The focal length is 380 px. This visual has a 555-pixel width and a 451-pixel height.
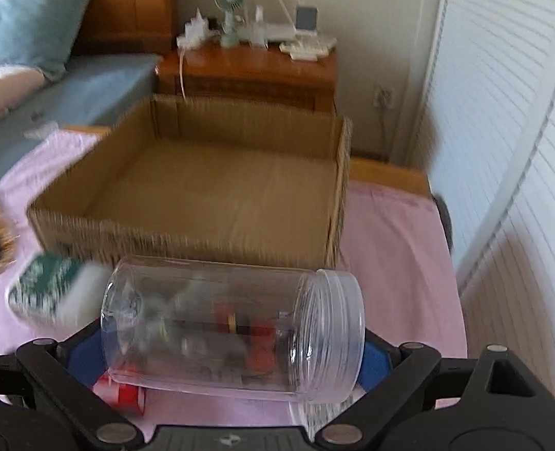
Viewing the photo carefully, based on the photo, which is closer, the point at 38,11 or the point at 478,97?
the point at 478,97

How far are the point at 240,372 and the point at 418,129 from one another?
4.376 feet

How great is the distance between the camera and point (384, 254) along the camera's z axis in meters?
0.37

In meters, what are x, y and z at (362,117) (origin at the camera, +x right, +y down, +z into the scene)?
(0.323, -0.400, 1.366)

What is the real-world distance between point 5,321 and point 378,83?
1314 mm

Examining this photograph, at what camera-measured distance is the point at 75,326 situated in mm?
243

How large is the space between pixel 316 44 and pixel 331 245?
951 mm

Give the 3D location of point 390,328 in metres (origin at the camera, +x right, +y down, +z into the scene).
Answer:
(0.097, 0.085, 0.304)

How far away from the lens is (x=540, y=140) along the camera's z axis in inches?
18.17

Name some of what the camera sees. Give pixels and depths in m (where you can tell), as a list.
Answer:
- cardboard box (192, 185): 0.409 m
- clear jar (233, 329)

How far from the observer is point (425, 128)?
3.943ft

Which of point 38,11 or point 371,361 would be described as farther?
point 38,11

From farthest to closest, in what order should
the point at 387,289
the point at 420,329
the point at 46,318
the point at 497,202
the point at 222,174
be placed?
the point at 497,202
the point at 222,174
the point at 387,289
the point at 420,329
the point at 46,318

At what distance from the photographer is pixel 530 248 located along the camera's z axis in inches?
18.57

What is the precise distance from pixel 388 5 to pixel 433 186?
612mm

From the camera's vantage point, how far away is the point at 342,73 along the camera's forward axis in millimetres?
1266

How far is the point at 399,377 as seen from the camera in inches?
3.03

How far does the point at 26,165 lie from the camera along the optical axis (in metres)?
0.45
